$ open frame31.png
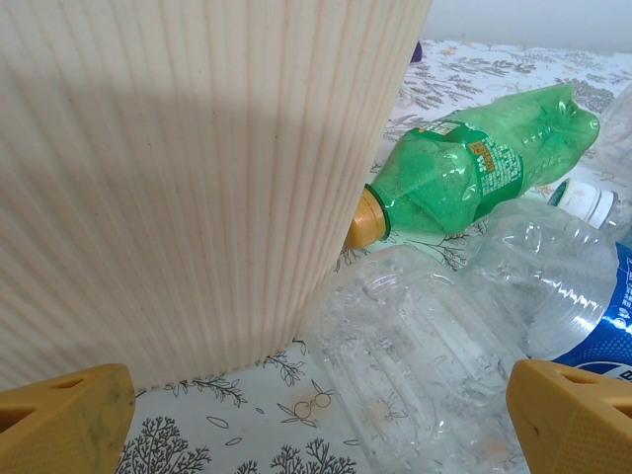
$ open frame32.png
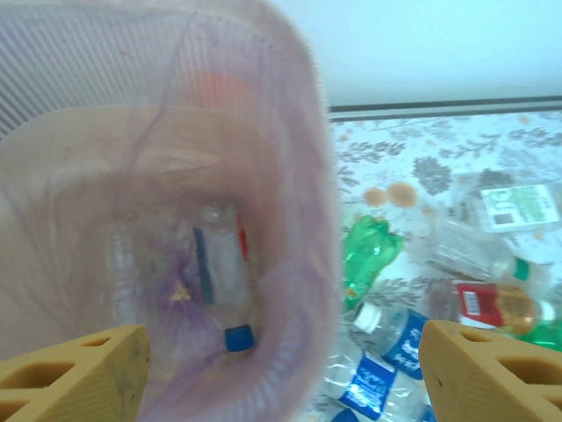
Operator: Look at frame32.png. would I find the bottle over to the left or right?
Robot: right
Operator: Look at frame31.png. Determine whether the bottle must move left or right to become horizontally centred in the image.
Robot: left
